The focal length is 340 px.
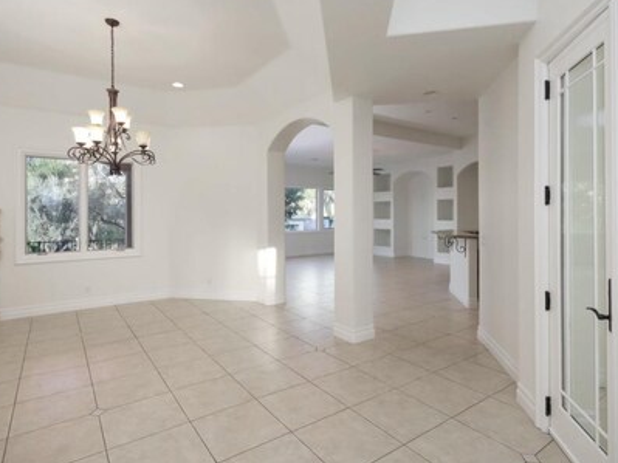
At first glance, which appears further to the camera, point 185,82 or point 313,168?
point 313,168

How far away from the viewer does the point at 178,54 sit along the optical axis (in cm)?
379

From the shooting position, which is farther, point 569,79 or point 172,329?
point 172,329

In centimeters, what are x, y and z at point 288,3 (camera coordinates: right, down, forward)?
(-17, -190, 272)

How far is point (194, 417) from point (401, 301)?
4.06m

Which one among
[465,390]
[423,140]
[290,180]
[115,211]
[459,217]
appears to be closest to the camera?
[465,390]

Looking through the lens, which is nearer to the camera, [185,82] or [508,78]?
[508,78]

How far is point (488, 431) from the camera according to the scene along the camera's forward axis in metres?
2.36

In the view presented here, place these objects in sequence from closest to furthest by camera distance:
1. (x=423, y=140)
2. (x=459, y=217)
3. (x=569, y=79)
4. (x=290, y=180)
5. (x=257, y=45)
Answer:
(x=569, y=79)
(x=257, y=45)
(x=423, y=140)
(x=459, y=217)
(x=290, y=180)

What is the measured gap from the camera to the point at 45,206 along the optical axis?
4.94 m

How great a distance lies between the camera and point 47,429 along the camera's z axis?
2342 mm

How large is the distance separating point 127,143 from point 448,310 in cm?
562

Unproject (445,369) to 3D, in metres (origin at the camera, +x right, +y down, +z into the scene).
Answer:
(1.25, 1.25, 3.26)

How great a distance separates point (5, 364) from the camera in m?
3.30

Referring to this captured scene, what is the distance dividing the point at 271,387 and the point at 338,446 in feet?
2.88

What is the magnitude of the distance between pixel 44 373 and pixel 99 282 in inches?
95.6

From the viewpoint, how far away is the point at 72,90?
4501 millimetres

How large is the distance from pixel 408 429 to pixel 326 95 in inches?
136

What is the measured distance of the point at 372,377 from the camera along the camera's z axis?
123 inches

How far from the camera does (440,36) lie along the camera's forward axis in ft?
7.78

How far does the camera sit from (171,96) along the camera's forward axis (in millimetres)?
5068

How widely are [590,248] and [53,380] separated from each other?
4150mm

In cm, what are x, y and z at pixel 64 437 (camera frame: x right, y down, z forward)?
(-162, 135, 227)
